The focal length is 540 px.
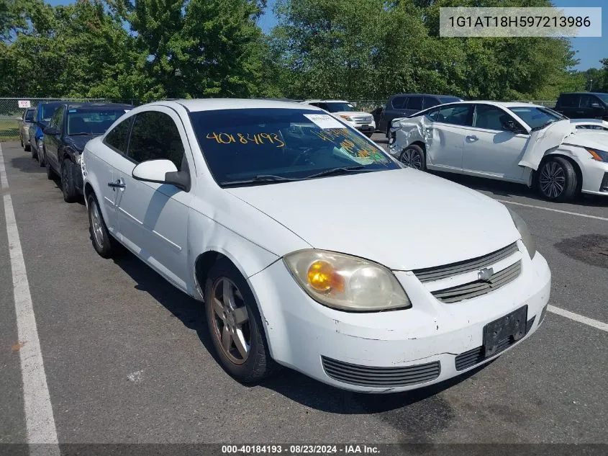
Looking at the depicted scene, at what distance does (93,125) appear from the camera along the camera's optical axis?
8.75 m

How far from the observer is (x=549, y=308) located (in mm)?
4219

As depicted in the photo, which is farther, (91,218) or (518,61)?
(518,61)

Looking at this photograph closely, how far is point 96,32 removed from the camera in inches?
1022

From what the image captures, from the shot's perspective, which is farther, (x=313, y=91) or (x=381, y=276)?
(x=313, y=91)

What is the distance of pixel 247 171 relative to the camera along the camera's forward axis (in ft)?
11.6

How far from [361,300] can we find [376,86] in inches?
1291

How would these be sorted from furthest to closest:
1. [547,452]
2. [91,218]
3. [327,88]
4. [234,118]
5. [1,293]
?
[327,88]
[91,218]
[1,293]
[234,118]
[547,452]

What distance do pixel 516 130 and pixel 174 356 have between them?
23.1ft

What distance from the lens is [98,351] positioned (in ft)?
11.9

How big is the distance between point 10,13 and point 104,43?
20.2m

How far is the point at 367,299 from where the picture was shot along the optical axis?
2535 millimetres

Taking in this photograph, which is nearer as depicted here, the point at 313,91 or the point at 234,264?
the point at 234,264

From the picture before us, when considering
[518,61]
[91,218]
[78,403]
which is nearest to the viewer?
[78,403]

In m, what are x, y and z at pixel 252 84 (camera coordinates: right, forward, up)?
(-2.54, 26.45, 7.03)

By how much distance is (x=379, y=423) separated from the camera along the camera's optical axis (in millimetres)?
2803

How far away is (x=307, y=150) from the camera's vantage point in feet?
12.9

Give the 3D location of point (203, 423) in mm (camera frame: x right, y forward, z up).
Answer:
(-522, 2811, -1018)

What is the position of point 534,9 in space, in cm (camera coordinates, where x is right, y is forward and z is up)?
(1690, 3941, 1595)

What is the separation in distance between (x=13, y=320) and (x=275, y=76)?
2981 cm

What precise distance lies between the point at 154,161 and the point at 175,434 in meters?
1.78

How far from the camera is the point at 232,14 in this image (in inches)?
1009

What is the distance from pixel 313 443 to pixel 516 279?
1381mm
